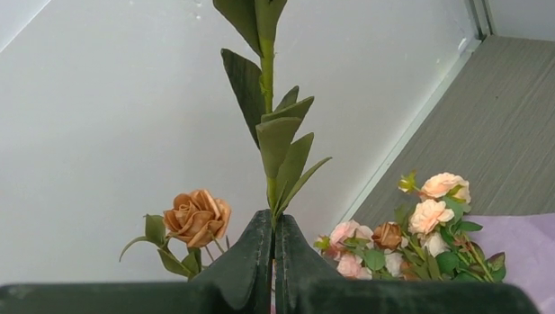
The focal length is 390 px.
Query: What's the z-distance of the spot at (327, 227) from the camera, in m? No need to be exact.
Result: Close to 0.76 meters.
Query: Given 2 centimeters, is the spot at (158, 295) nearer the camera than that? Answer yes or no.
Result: No
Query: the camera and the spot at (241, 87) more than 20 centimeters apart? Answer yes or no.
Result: No
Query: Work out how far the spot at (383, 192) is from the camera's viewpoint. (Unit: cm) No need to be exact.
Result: Maybe 74 centimeters.
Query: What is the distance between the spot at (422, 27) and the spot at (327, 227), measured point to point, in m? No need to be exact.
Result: About 0.42 meters apart.
